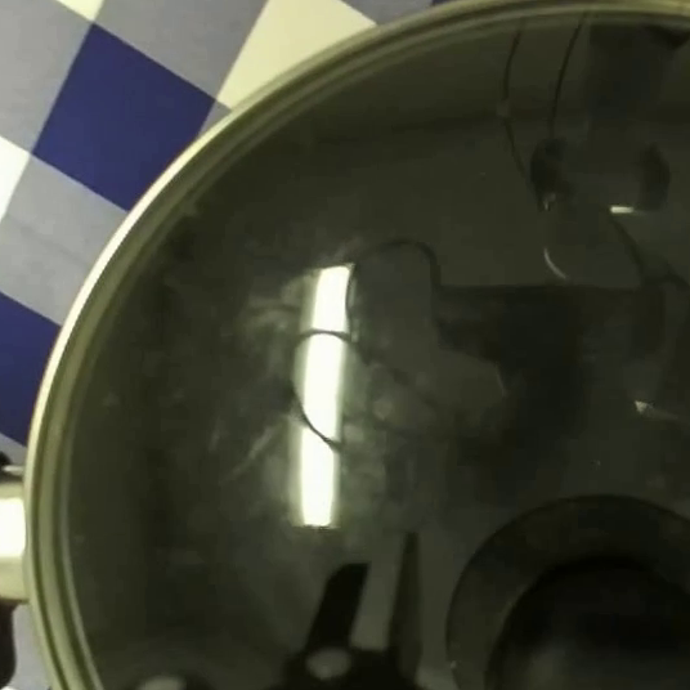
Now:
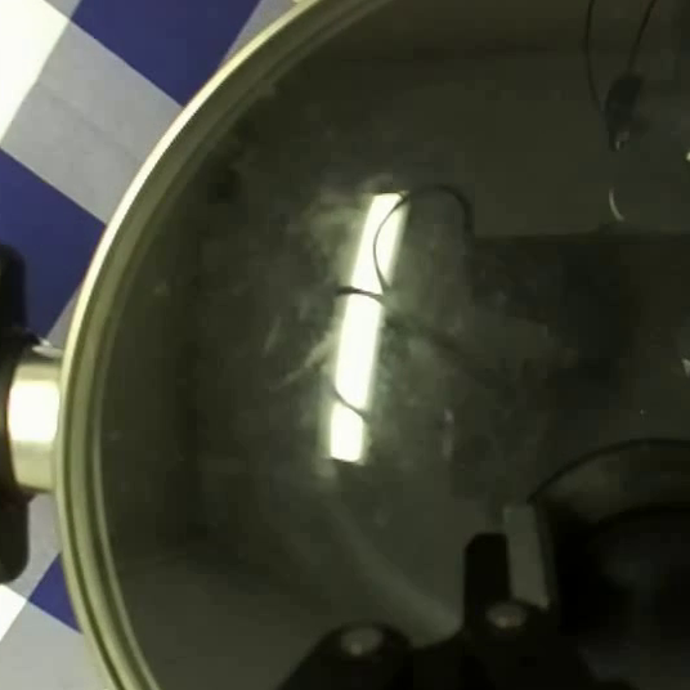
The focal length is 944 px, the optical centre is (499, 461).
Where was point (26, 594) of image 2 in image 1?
out of view
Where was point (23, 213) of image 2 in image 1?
[2, 336]
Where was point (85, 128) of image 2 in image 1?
[54, 253]
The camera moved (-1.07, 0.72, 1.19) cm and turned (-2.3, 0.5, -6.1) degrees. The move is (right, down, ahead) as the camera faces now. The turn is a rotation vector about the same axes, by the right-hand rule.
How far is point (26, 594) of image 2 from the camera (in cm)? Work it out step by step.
Match in image 1: out of view, so can't triangulate
Depth by eye ≈ 33.3 cm
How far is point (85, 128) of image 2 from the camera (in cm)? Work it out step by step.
Match in image 1: (54, 253)
Lens distortion: small
Corrected for the turn = (54, 253) rotated by (2.3, -0.5, 6.1) degrees = (66, 165)
Disparity in y = 165 - 128 = 37 px
Pixels from centre = 165 - 461 = -296 px
Depth = (focal length · move down - pixels from centre · move ahead) / disparity = (944 · 0.72 - (-296) · 1.19) / 37 = (679.68 - (-352.24)) / 37 = 1031.92 / 37 = 27.9 cm
